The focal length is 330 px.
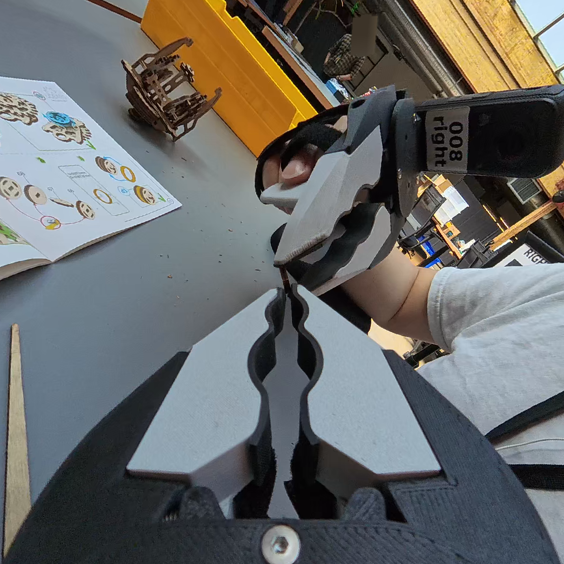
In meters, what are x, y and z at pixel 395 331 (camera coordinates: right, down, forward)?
(0.175, 0.078, 0.482)

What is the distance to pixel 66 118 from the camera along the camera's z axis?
0.292 meters

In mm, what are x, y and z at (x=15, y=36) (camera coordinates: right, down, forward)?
(-227, -208, 318)

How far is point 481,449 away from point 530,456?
225mm

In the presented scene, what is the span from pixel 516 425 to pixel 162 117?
0.431 meters

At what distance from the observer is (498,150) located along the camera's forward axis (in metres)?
0.202

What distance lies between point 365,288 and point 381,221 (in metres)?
0.236

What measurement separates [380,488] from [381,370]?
33 mm

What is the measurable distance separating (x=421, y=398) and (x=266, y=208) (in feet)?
1.426

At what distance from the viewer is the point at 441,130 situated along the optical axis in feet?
0.735

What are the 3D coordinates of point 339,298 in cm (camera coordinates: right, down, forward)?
(8.1, 2.6, 43.4)

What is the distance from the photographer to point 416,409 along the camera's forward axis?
0.073m

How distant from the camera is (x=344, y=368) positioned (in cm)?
8.6

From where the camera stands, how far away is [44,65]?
0.320 meters

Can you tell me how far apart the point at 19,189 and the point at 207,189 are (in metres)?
0.204

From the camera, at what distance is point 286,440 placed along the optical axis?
0.228 m

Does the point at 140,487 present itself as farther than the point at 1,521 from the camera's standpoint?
No

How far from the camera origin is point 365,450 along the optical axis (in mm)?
64

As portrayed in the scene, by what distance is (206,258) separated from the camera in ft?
1.001
